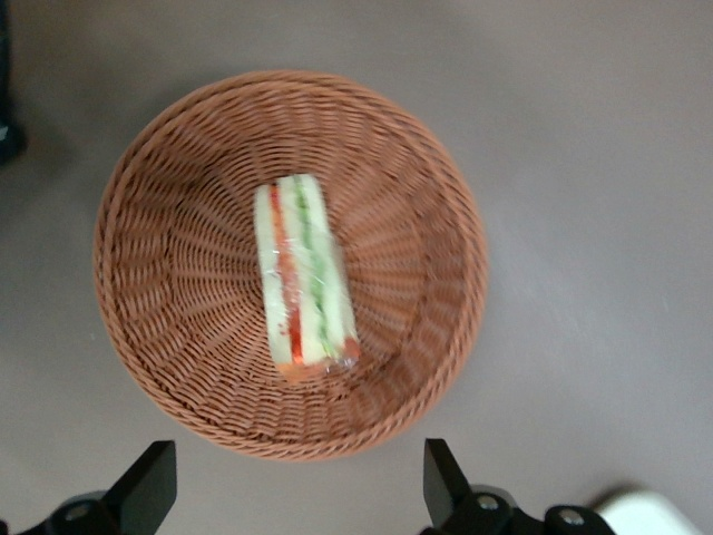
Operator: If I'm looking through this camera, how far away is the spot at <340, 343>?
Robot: 30.2 centimeters
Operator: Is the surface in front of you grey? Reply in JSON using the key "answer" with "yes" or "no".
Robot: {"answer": "yes"}
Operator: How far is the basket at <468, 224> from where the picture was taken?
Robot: 31.3 centimeters
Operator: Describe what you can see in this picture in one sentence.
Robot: A wrapped sandwich with red and green fillings lies in a round, woven brown basket on a grey surface, with black gripper parts at the bottom edge.
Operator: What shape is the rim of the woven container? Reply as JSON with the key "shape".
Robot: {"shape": "round"}
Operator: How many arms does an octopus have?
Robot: Eight arms
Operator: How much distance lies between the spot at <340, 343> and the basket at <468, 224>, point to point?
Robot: 12.6 centimeters
